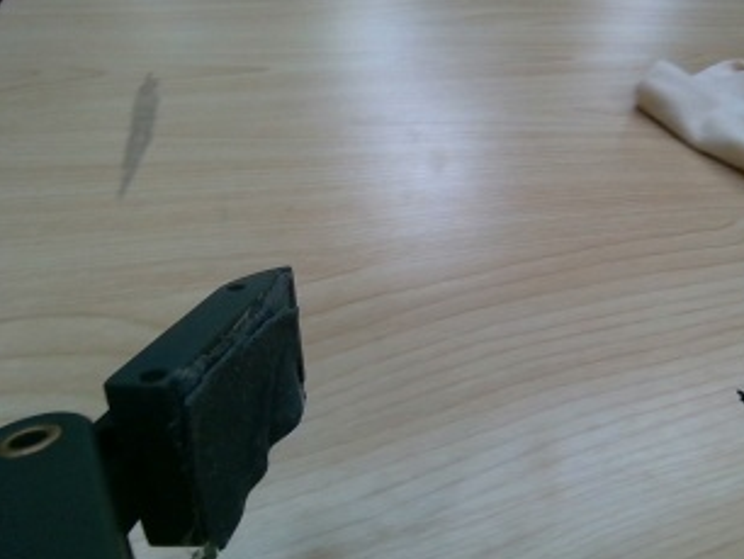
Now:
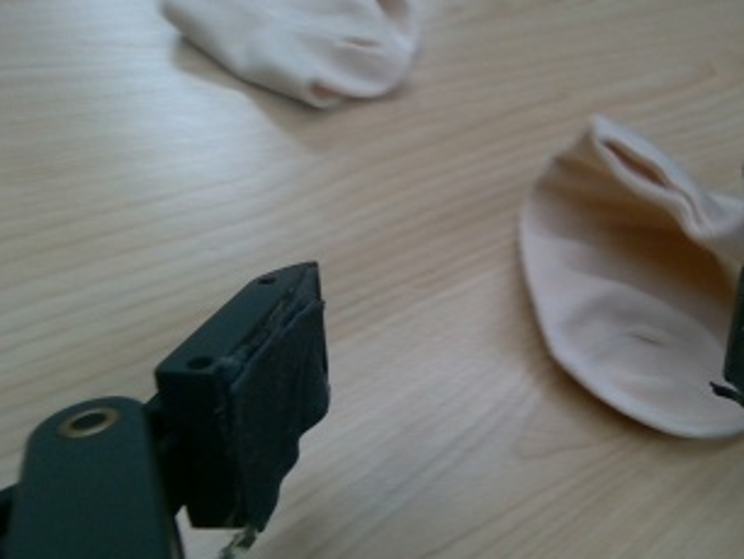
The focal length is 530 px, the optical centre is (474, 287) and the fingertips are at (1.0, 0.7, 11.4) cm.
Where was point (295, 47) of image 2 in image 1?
out of view
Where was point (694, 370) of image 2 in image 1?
out of view
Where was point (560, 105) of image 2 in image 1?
out of view
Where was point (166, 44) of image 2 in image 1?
[629, 114]
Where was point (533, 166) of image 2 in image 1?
out of view
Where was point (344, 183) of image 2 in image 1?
out of view
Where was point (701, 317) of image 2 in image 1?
out of view
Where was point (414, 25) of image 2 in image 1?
out of view
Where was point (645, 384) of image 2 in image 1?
out of view
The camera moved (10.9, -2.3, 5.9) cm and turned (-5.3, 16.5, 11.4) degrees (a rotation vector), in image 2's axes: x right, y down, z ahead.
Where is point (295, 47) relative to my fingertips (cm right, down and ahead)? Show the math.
Same point in image 1: out of view, so can't triangulate
Estimated depth ~ 21.5 cm
Right of the camera = (x - centre x) * depth / focal length = (295 - 474) * 21.5 / 530 = -7.3 cm
Down from the camera = (y - centre y) * depth / focal length = (47 - 287) * 21.5 / 530 = -9.7 cm
Offset = (right, down, depth) - fingertips = (-7.3, -9.7, 21.5) - (1.0, 0.7, 11.4) = (-8.3, -10.4, 10.1) cm
Between the fingers? no
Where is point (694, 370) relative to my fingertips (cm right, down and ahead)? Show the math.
Same point in image 1: out of view, so can't triangulate
Estimated depth ~ 16.5 cm
Right of the camera = (x - centre x) * depth / focal length = (694 - 474) * 16.5 / 530 = 6.8 cm
Down from the camera = (y - centre y) * depth / focal length = (370 - 287) * 16.5 / 530 = 2.6 cm
Offset = (right, down, depth) - fingertips = (6.8, 2.6, 16.5) - (1.0, 0.7, 11.4) = (5.8, 1.9, 5.1) cm
Between the fingers? no
